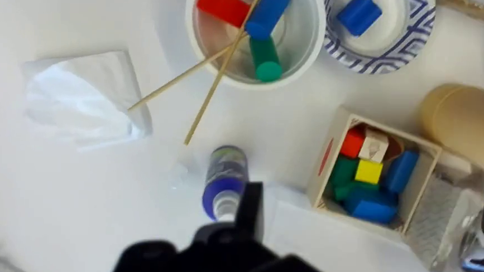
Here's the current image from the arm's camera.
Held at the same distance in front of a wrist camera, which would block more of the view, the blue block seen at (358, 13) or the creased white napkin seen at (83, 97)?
The creased white napkin.
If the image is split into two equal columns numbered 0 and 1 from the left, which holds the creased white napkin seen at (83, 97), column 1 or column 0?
Column 0.
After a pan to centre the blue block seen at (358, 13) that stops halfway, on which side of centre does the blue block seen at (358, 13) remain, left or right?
Right.
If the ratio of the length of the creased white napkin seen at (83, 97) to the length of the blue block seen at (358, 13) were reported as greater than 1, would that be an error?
No.
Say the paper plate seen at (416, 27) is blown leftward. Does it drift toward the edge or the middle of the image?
The middle.
